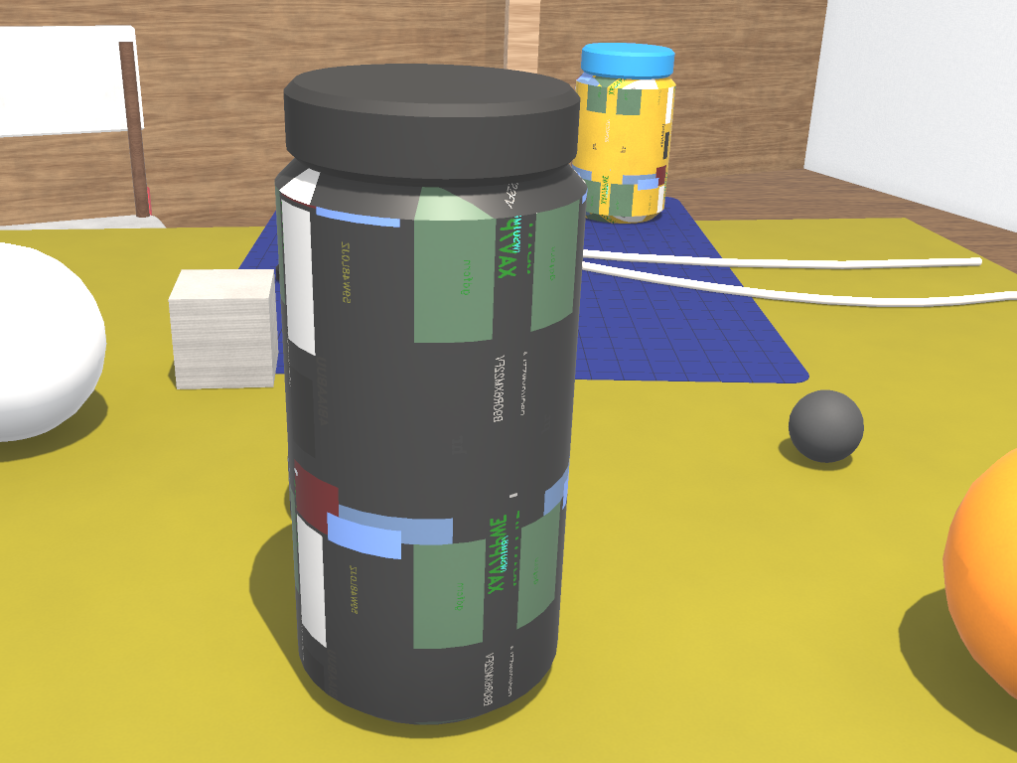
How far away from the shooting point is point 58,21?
3.542 metres

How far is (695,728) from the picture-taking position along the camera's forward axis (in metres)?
0.251

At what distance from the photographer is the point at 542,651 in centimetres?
25.2

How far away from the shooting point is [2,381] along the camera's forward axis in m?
0.337

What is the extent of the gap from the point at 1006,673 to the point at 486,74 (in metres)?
0.177

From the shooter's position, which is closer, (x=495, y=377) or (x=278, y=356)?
(x=495, y=377)

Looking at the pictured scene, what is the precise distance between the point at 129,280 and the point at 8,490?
0.695 ft

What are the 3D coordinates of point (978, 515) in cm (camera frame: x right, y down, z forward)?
(10.9, 3.1, 25.0)

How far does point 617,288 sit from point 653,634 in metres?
0.288

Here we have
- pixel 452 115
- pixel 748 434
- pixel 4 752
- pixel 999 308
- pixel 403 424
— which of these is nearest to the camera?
pixel 452 115

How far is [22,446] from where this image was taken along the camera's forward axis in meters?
0.368

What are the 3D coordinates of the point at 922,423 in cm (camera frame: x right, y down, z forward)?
(15.7, 1.6, 41.1)

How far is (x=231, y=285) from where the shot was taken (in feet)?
1.369

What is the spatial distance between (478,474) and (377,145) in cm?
6.8

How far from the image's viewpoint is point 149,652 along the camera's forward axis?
0.884ft

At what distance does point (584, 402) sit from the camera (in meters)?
0.418

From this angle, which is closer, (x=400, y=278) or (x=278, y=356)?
(x=400, y=278)

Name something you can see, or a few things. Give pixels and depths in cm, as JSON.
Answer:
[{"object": "block", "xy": [224, 328], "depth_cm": 40.8}]
